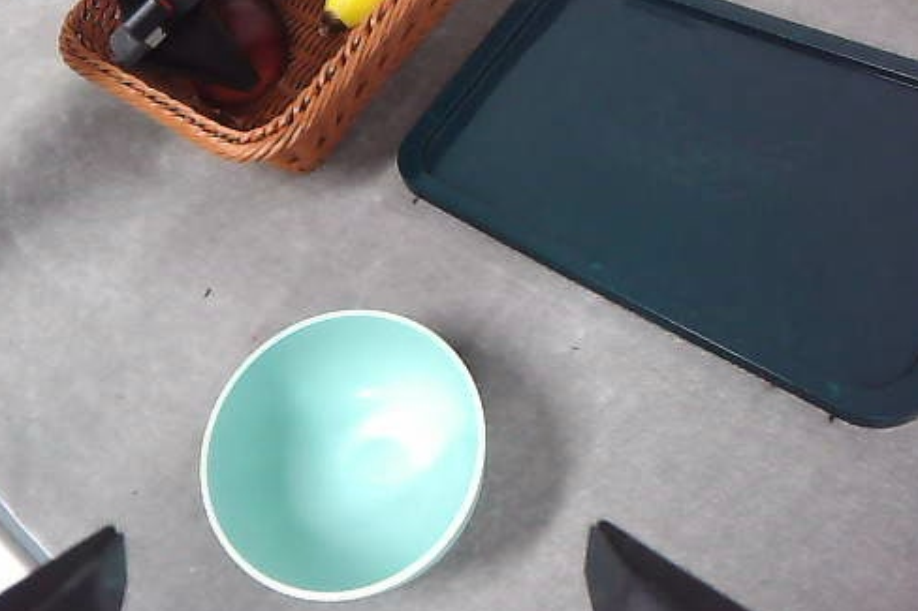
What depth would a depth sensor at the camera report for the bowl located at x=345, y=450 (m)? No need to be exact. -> About 0.39 meters
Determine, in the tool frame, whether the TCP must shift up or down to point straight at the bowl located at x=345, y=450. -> Down
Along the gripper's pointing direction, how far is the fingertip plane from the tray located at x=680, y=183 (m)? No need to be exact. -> About 0.29 meters
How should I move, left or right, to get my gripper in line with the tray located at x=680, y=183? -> Right
